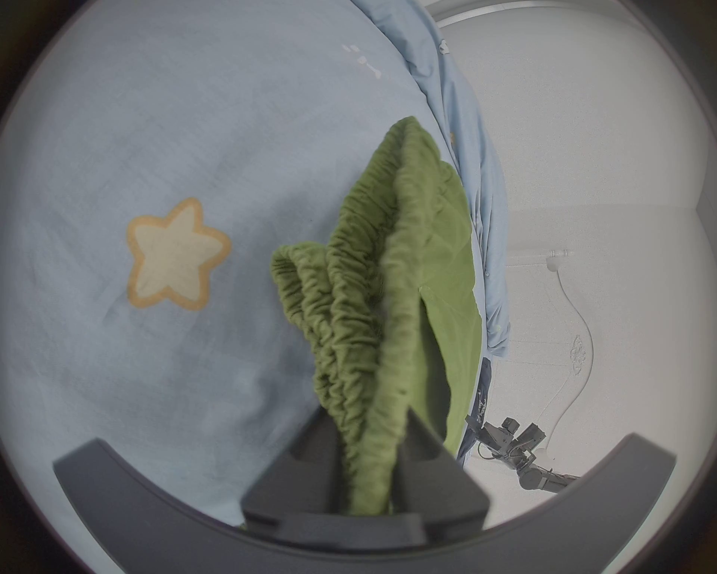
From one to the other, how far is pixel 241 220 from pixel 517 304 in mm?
1496

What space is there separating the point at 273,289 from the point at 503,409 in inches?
53.45

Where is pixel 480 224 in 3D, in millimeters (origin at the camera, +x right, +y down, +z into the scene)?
(328, -170, 452)

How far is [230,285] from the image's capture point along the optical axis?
0.061 meters

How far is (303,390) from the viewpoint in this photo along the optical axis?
8.1 centimetres

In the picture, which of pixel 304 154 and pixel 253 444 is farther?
pixel 304 154

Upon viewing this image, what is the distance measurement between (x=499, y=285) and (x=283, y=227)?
2.314 ft

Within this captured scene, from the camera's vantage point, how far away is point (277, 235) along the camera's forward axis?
0.074 m

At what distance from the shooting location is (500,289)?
0.571 meters

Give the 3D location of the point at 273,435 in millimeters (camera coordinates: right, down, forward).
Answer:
(-37, 65, 67)

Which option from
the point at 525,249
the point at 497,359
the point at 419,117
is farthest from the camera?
the point at 525,249

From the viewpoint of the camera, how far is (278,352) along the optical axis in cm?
7.3

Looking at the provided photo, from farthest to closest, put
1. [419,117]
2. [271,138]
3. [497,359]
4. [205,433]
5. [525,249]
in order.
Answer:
1. [525,249]
2. [497,359]
3. [419,117]
4. [271,138]
5. [205,433]

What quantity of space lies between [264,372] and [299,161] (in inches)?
3.77

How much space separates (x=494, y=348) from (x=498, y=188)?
680mm

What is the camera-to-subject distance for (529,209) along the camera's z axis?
1.289 m

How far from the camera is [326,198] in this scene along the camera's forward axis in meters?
0.094

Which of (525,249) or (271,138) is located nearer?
(271,138)

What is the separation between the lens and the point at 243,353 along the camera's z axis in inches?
2.46

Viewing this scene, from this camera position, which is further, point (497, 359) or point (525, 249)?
point (525, 249)

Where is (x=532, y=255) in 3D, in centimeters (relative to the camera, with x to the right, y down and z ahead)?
(129.5, -23.6, 111.8)

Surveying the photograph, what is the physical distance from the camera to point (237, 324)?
0.062 meters

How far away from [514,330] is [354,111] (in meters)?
1.393
